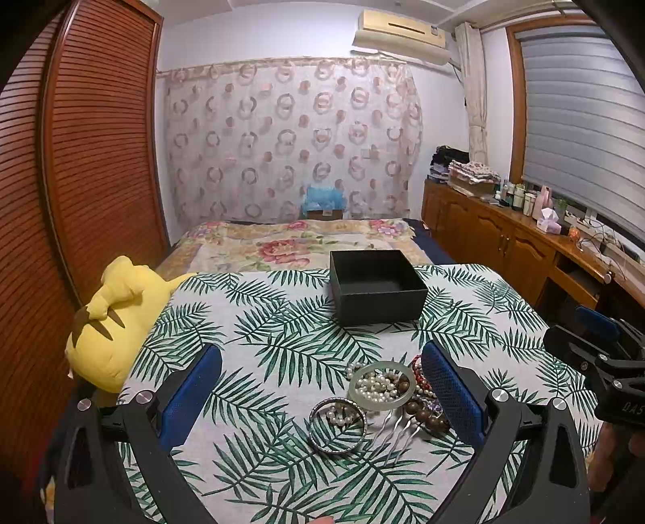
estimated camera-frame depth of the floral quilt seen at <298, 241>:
4 feet
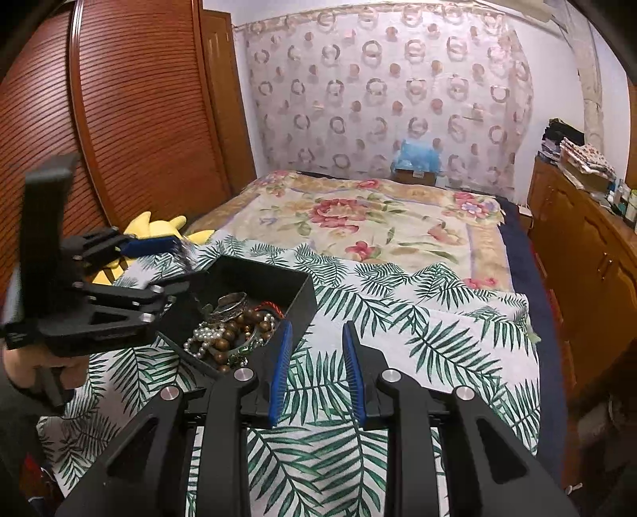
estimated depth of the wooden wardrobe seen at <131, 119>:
2 feet
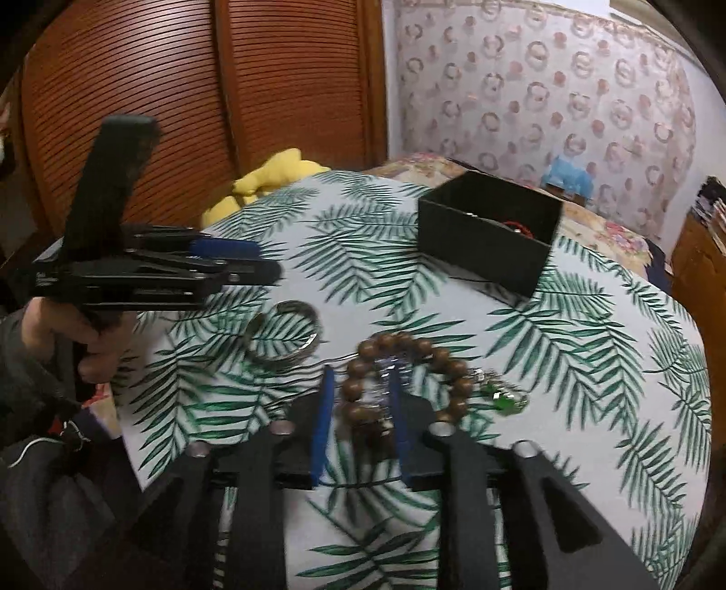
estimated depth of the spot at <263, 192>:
2 feet
